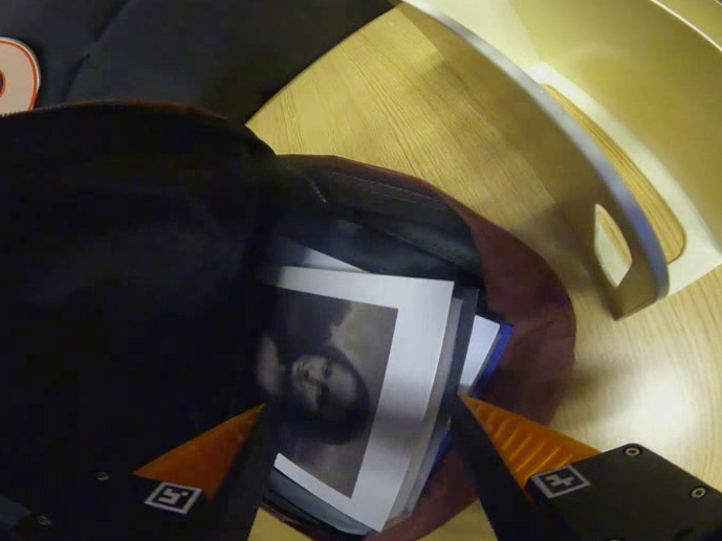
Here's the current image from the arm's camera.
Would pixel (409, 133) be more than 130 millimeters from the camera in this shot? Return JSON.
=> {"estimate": true}
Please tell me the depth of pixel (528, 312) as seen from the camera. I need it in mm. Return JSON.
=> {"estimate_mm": 190}
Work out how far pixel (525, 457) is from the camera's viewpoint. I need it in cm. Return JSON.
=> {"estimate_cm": 8.5}
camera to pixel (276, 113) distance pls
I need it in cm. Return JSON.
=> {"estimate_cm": 43.9}
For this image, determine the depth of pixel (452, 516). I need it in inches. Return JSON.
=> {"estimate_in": 7.4}
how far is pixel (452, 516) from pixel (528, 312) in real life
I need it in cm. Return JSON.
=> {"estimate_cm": 18.9}
